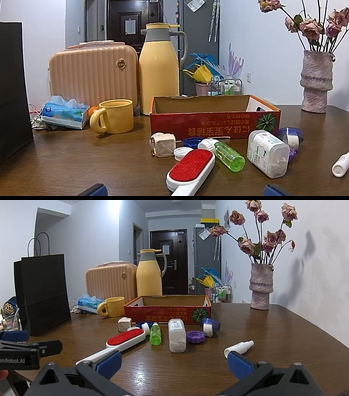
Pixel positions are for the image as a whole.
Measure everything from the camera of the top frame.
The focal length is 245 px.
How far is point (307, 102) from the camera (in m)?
0.883
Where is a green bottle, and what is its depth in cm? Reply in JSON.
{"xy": [228, 156], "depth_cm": 45.0}
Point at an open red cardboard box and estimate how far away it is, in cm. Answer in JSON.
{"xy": [213, 125], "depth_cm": 58.5}
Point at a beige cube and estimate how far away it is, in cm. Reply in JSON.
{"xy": [163, 145], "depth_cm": 50.1}
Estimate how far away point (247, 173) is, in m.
0.437
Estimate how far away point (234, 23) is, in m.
2.559
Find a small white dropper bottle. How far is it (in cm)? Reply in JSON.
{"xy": [341, 164], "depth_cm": 39.1}
